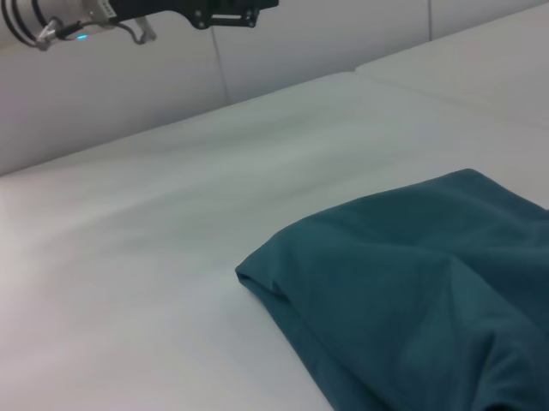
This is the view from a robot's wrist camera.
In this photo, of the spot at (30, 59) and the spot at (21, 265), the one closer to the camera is the spot at (21, 265).
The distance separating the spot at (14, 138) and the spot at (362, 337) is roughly 72.7 cm.
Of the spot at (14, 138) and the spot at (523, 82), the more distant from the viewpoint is the spot at (14, 138).
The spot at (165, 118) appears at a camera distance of 91.1 cm.
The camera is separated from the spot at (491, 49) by 87.4 cm.
